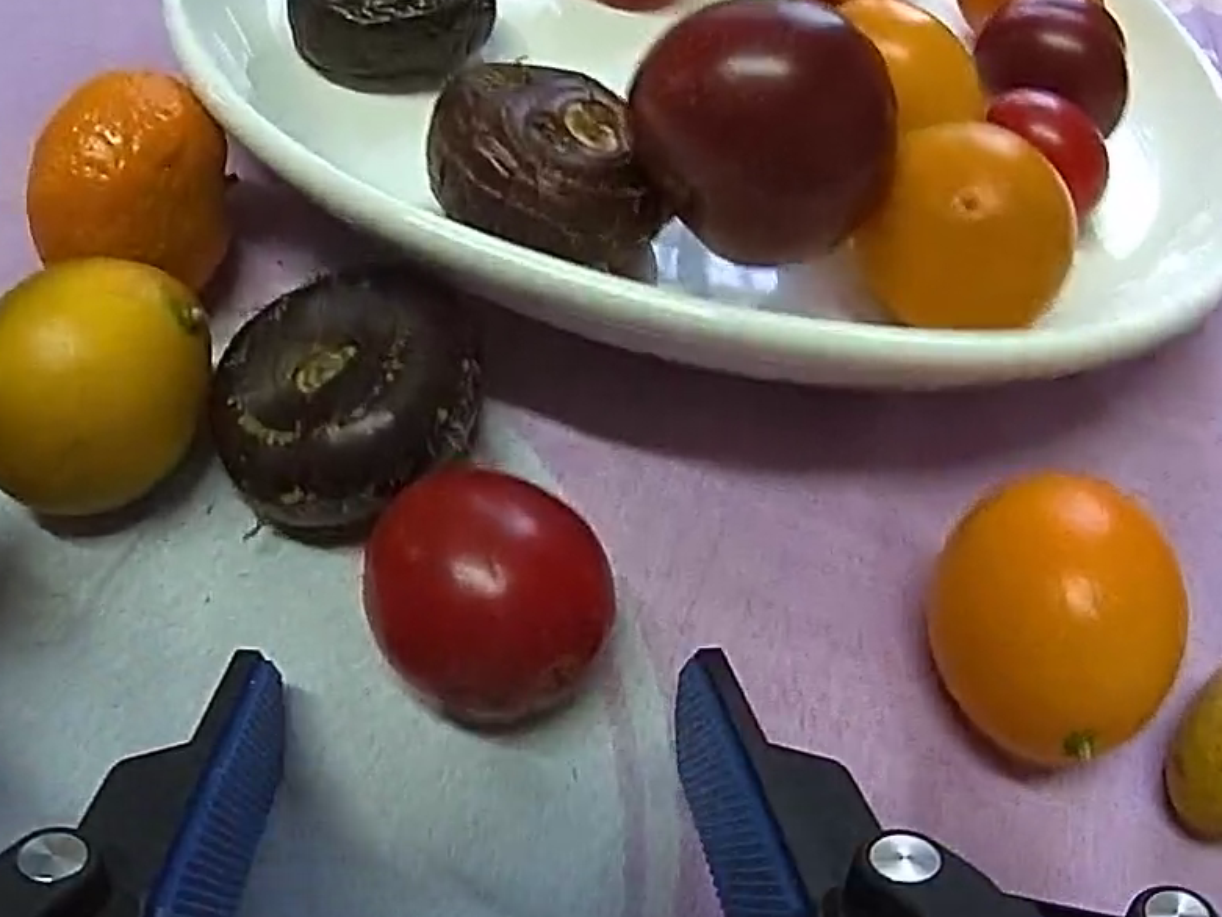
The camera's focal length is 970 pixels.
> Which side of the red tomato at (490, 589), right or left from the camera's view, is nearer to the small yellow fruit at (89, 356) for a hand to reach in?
left
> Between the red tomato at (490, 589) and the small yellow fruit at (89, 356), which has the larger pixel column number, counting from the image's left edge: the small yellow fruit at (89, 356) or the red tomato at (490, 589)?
the red tomato
